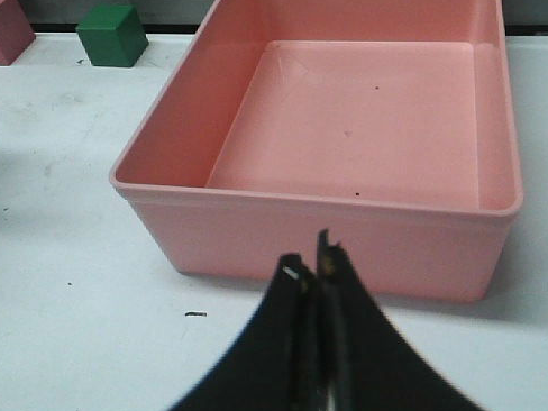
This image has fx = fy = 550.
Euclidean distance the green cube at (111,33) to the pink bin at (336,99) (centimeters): 24.9
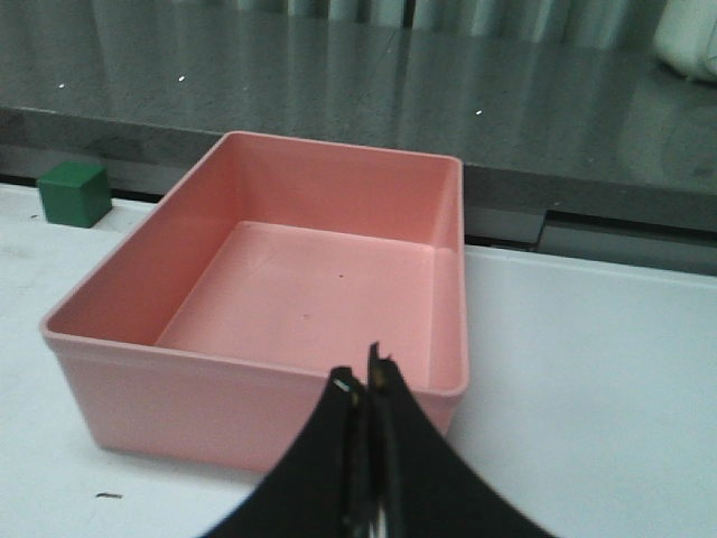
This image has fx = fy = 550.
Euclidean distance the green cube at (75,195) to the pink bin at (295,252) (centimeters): 22.8
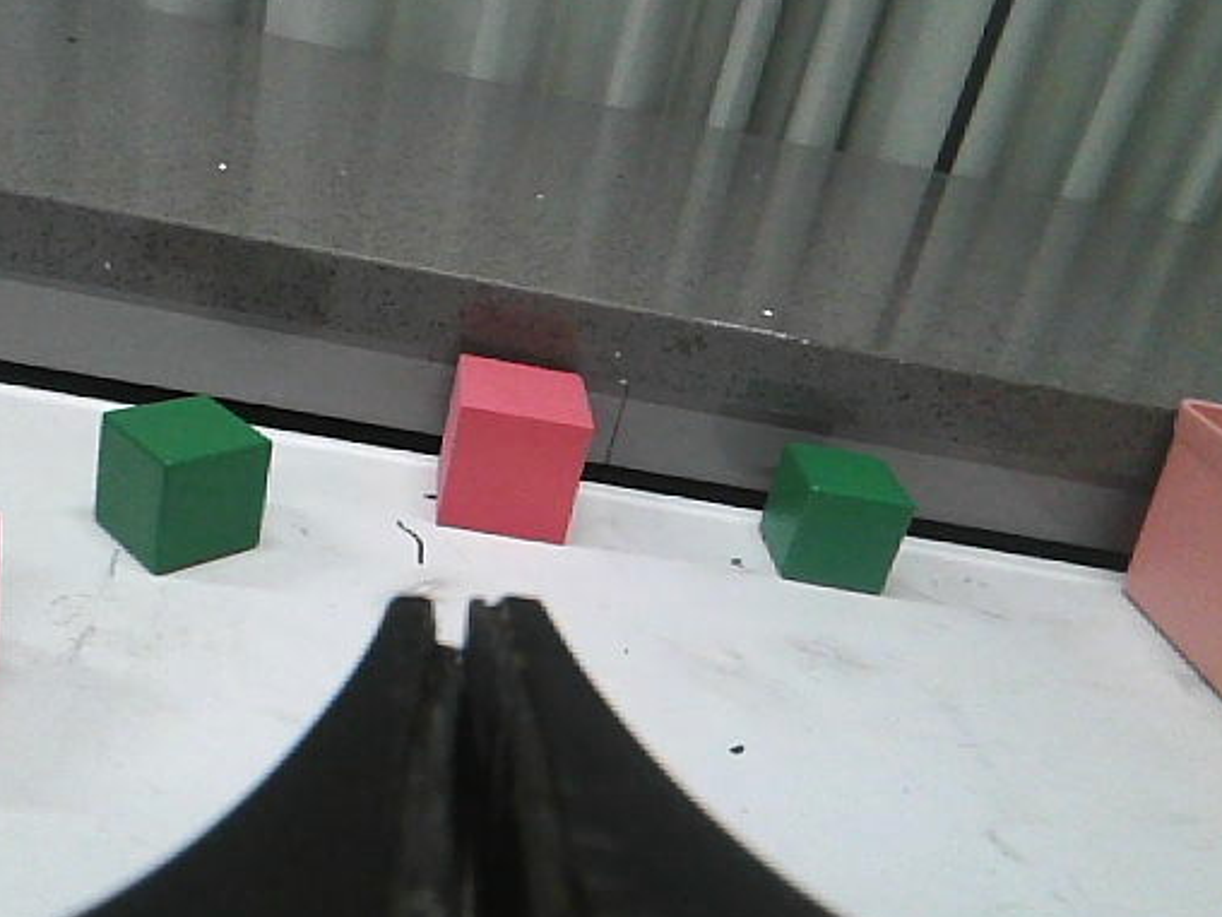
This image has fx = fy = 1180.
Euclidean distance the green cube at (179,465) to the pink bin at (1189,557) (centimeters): 45.6
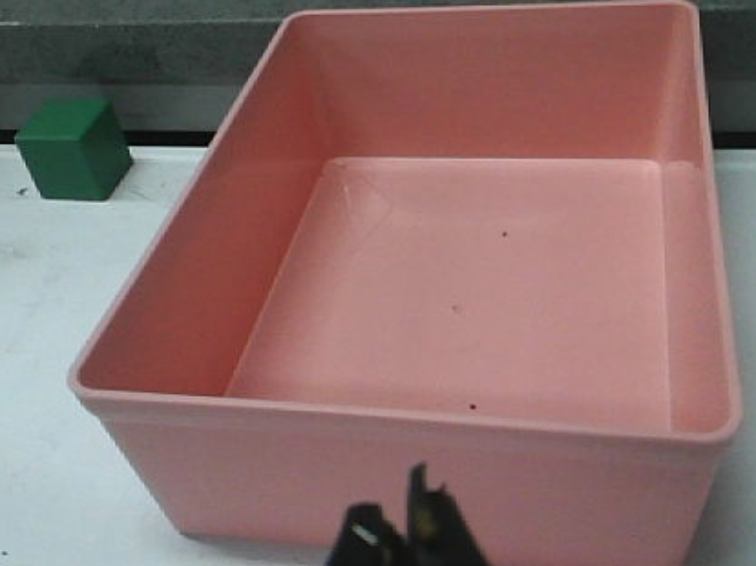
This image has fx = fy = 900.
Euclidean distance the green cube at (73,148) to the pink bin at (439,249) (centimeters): 24.8
